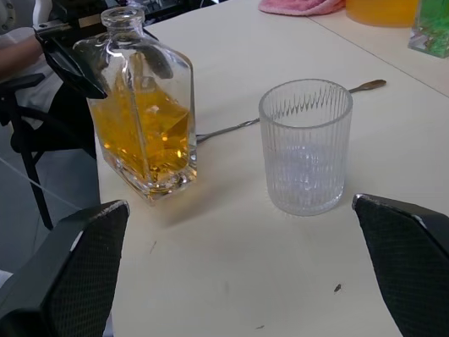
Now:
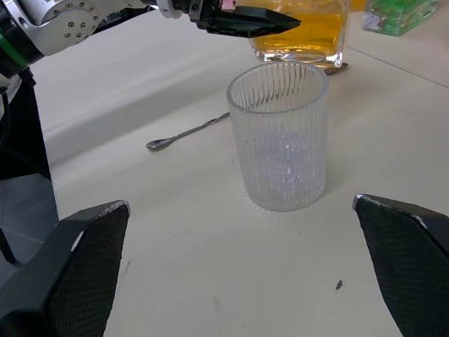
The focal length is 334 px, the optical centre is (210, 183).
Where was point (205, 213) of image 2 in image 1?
[228, 207]
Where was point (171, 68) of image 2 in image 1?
[215, 66]
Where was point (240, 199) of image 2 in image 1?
[261, 198]
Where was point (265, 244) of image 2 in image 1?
[277, 241]
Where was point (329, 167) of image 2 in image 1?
[348, 179]
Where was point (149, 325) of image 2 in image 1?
[166, 296]
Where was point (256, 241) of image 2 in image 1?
[270, 238]
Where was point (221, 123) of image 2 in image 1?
[255, 125]
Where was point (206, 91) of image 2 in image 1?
[245, 92]
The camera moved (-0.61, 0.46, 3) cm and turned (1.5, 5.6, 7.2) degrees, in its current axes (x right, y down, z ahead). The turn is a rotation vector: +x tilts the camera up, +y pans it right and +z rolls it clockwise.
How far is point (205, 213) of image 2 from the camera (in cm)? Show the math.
In image 1: (228, 207)
Lens distortion: small
Corrected for the turn = (228, 207) rotated by (-1.5, -5.6, -7.2) degrees = (199, 215)
Disparity in x = 199 - 205 = -6 px, too small to triangulate
Depth by eye ~ 27.4 cm
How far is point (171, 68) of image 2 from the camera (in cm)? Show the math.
In image 1: (215, 66)
Lens distortion: small
Corrected for the turn = (215, 66) rotated by (-1.5, -5.6, -7.2) degrees = (168, 77)
Disparity in y = 77 - 68 = 9 px, too small to triangulate
Depth by eye ~ 47.9 cm
